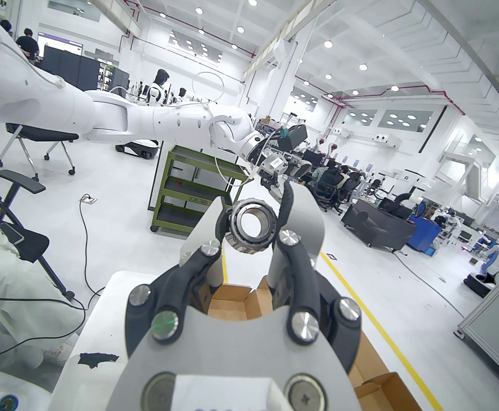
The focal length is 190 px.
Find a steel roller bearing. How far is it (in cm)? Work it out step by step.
Pixel: (245, 243)
Opposite edges: (247, 253), (256, 199)
Span in the image = sqrt((256 - 247)^2 + (253 - 199)^2) = 55 px
Physical span ≈ 3.4 cm
Depth = focal length * physical span / span in the image = 190 * 3.4 / 55 = 11.7 cm
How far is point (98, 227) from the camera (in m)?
1.450
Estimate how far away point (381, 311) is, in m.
1.704
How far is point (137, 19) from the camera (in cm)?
527.8
